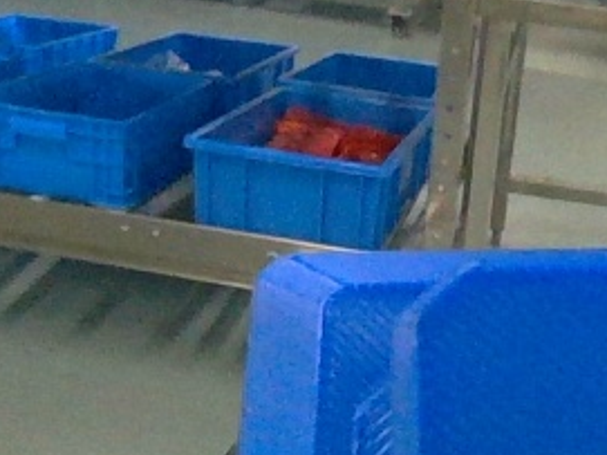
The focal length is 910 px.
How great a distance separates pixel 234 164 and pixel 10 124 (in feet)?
1.404

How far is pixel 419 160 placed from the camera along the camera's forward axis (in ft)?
5.523

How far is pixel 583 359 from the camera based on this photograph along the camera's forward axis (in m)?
0.062

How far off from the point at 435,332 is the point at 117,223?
1591 millimetres

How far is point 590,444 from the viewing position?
0.196 ft

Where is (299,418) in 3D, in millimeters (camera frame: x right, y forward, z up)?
(0, 66, -14)

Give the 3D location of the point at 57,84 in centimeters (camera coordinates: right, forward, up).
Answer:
(-50.2, 197.6, 29.7)

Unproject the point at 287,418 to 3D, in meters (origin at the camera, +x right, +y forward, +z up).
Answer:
(-0.001, 0.067, -0.014)

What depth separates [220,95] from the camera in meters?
2.001

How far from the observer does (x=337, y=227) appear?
1519 millimetres

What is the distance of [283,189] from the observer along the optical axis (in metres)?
1.522

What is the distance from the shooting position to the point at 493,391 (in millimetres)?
61

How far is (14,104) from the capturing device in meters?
1.837

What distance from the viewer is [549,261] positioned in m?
0.065
